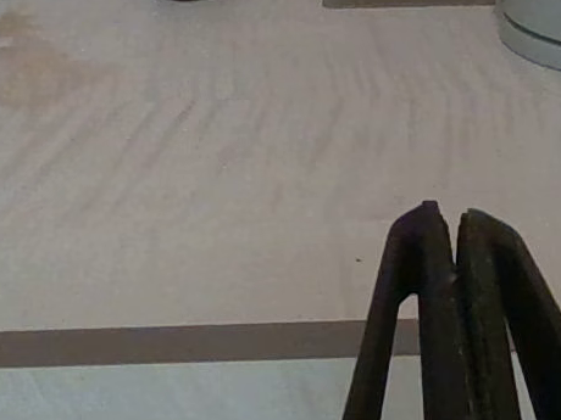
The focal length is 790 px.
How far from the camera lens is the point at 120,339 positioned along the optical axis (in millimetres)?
286

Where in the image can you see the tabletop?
(225, 179)

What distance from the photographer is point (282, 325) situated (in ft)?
0.920

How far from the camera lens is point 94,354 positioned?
0.932 feet

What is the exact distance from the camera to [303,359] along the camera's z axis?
0.274 m

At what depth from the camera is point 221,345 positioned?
279 mm

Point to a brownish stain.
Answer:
[22, 59]

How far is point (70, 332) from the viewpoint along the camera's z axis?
0.289m
